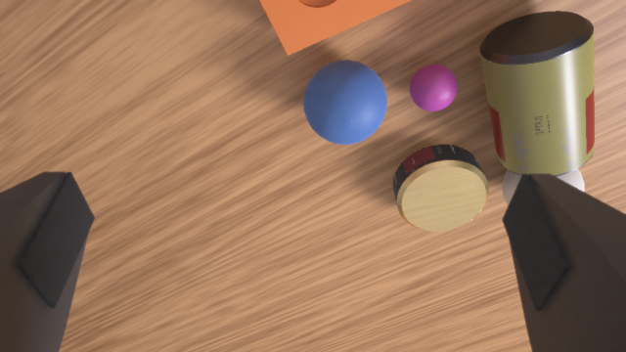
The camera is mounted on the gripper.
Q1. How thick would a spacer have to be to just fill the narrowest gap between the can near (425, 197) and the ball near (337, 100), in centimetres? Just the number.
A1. 6.2

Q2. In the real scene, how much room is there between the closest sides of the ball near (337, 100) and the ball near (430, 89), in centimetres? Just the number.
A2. 2.2

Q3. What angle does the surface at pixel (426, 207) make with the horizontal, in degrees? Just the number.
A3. 0

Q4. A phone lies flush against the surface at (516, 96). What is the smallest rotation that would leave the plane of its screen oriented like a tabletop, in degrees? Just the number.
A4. 41

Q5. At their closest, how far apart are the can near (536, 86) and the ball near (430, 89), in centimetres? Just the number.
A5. 2.1

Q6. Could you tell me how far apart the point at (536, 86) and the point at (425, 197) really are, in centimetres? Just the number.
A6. 14.2

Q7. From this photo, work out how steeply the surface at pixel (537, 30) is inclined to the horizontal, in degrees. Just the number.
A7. 90

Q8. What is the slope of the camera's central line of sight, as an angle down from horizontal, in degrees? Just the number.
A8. 54

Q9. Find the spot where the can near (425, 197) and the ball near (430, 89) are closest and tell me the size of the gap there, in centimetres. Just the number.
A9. 4.7

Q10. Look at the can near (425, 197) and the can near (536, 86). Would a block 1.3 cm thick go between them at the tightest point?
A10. yes

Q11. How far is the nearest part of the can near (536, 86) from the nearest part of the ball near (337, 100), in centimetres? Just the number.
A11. 7.4

